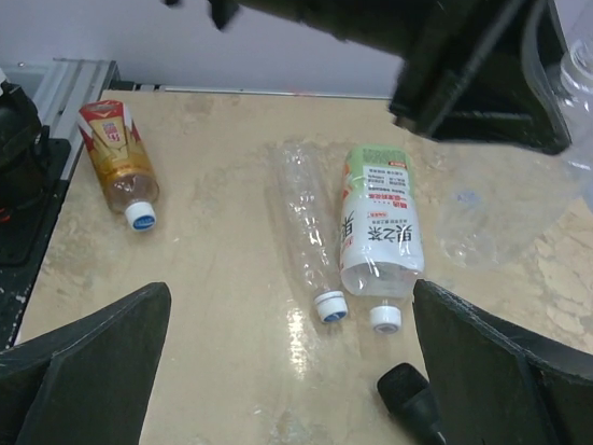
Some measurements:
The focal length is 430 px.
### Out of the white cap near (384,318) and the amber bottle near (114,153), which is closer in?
The white cap.

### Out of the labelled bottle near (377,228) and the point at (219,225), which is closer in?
The labelled bottle near (377,228).

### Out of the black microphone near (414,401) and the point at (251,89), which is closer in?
The black microphone near (414,401).

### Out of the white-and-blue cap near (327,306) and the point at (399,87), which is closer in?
The point at (399,87).

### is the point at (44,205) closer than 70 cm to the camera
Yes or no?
Yes.

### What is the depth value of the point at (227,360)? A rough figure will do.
About 0.41 m.

